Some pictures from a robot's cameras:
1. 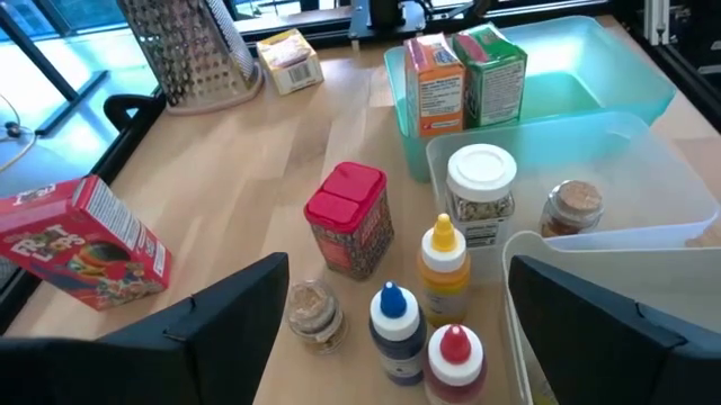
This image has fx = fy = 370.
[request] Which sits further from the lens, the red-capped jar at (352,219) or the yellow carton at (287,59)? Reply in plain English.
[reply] The yellow carton is further away.
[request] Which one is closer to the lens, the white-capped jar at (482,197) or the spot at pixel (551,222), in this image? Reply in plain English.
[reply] The white-capped jar at (482,197), it seems.
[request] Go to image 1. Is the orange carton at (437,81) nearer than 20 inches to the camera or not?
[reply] Yes.
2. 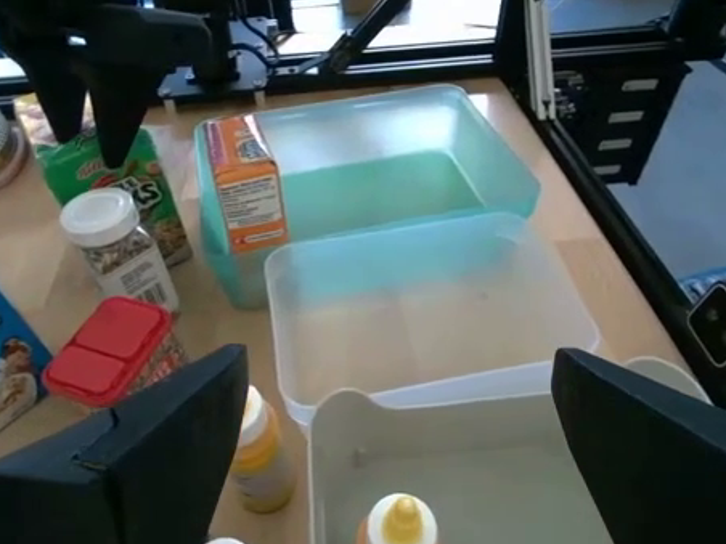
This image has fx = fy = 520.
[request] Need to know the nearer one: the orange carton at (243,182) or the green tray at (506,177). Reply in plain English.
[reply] The orange carton is closer to the camera.
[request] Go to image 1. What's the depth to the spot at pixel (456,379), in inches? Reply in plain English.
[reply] It's about 7.1 inches away.
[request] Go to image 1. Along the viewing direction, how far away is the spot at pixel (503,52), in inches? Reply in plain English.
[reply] 12.2 inches from the camera.
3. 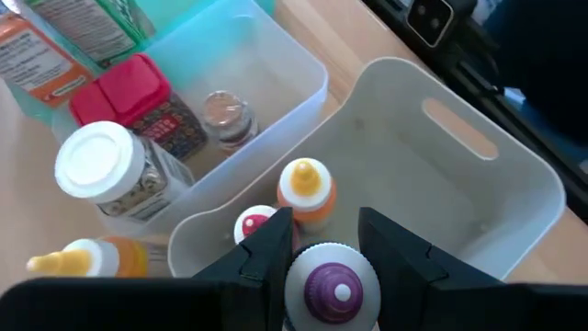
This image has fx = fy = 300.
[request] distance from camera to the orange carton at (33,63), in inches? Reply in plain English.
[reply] I'd estimate 7.9 inches.
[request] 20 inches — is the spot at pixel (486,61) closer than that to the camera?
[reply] Yes.
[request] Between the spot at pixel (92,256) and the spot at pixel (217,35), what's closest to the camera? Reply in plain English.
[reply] Looks like the spot at pixel (92,256).
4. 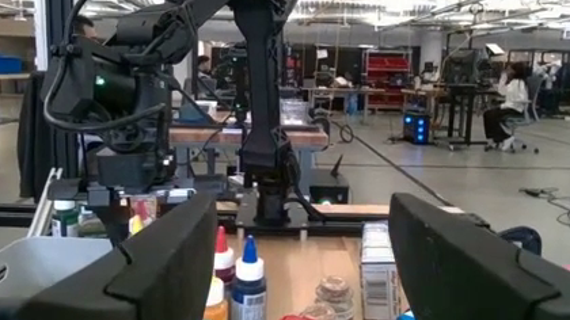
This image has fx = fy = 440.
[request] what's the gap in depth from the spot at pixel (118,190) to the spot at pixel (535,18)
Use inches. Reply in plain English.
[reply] Just about 186.5 inches.
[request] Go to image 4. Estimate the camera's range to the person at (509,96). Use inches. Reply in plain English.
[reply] Roughly 209.0 inches from the viewpoint.
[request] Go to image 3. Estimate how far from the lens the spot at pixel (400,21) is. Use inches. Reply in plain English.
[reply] It's roughly 11.9 inches from the lens.
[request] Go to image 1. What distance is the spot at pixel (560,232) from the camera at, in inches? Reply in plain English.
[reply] Maybe 11.4 inches.
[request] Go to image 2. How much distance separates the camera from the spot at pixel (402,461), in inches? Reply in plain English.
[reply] Close to 12.5 inches.
